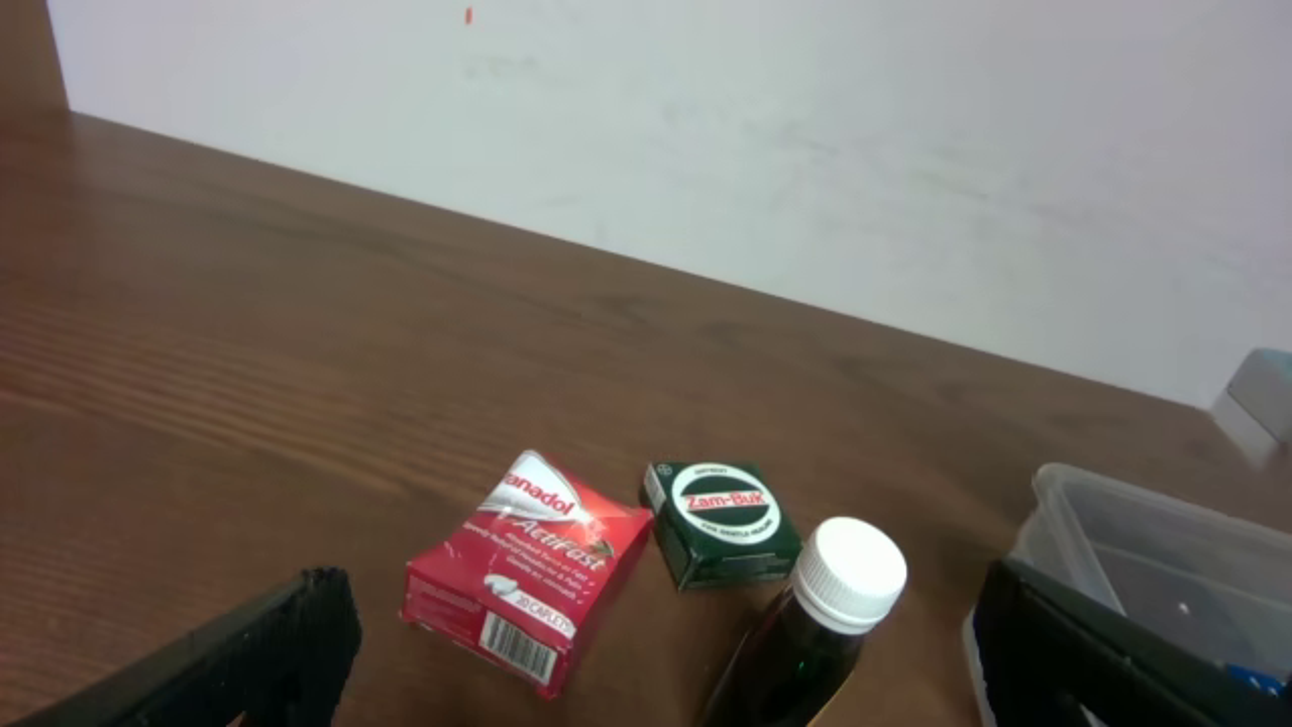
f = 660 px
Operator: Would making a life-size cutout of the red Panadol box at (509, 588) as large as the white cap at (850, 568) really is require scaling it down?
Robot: Yes
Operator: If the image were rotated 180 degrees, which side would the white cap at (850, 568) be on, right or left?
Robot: Left
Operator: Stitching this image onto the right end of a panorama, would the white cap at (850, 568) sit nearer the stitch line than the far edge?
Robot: No
